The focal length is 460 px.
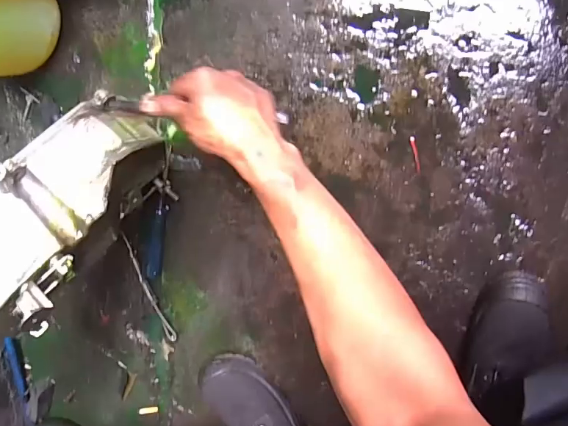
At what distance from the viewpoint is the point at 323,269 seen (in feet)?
1.083

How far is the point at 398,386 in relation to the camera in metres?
0.288

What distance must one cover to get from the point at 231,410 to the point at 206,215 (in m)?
0.271

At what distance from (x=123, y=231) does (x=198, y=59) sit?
27.2 cm

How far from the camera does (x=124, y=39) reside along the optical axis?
552mm

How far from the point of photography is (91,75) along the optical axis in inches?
22.90

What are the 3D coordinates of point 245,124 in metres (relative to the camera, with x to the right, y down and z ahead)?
(-0.029, -0.074, 0.374)

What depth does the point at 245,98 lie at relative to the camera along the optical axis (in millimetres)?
393

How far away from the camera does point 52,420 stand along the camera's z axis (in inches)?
32.01

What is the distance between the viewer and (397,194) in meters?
0.514

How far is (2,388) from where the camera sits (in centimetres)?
75.5

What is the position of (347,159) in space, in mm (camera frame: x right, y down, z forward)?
(75, -63, 522)

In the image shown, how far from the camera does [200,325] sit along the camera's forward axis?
25.07 inches

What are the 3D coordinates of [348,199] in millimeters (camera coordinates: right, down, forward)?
(77, -17, 538)
